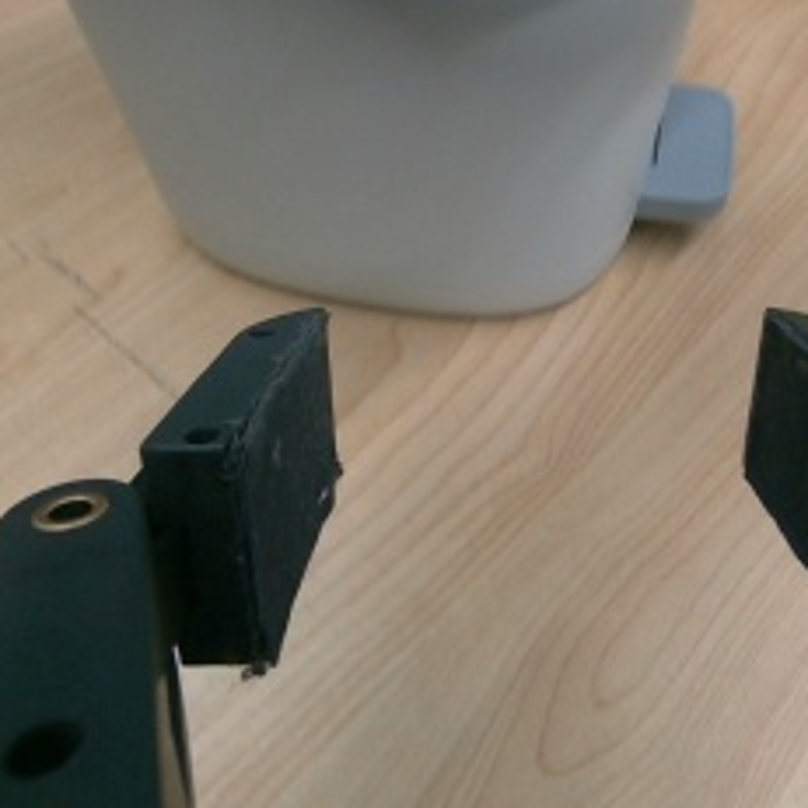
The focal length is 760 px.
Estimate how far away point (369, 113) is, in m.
0.205
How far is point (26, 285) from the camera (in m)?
0.279
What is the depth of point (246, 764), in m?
0.189
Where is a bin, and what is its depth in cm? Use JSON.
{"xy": [400, 127], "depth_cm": 20.7}
